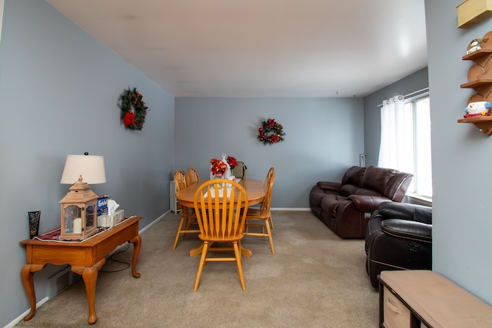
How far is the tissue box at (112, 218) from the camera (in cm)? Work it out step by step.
Edge pixels: (97, 223), (124, 216)
Actual size ≈ 22.4 cm
Apparent size = √((124 − 97)² + (223 − 216)²) = 28 px
Focal length ≈ 220 px
Depth = focal length × actual size ÷ apparent size = 220 × 22.4 ÷ 28 = 176.0 cm
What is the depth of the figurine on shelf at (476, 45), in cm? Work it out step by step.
Edge pixels: (465, 54), (487, 38)
Actual size ≈ 12.4 cm
Apparent size = √((487 − 465)² + (54 − 38)²) = 27 px
Depth = focal length × actual size ÷ apparent size = 220 × 12.4 ÷ 27 = 101.0 cm
